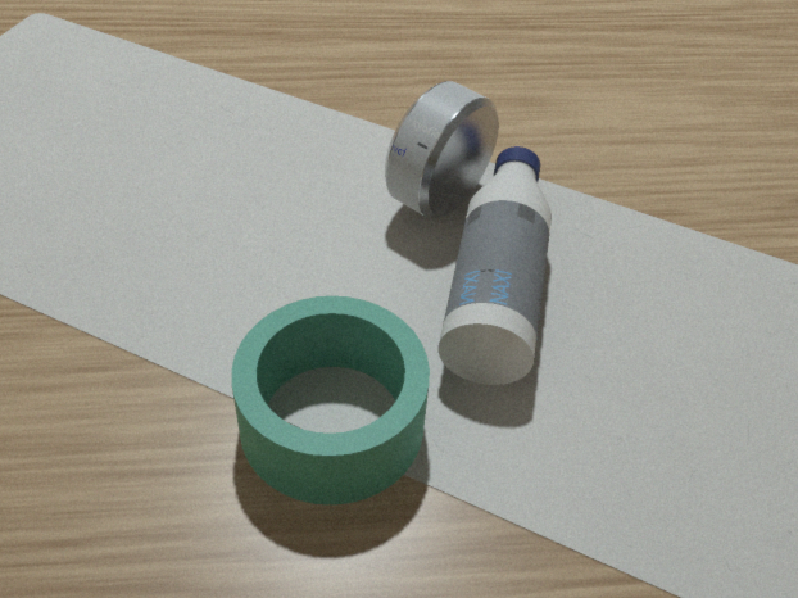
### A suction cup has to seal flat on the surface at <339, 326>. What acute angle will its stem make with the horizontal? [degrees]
approximately 0°

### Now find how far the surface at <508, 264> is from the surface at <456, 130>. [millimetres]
approximately 96 millimeters

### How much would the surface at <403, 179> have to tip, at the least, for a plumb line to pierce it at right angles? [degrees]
approximately 85°

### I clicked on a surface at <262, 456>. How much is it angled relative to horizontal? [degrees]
approximately 90°

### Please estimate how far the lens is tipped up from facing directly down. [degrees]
approximately 41°

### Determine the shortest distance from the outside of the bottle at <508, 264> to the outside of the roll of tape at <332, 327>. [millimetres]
approximately 16 millimeters

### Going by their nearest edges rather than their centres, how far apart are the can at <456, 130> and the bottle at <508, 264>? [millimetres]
approximately 5 millimeters

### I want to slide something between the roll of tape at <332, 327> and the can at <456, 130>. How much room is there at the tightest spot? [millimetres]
approximately 99 millimeters

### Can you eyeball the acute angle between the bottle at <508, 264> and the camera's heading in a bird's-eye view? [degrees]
approximately 8°

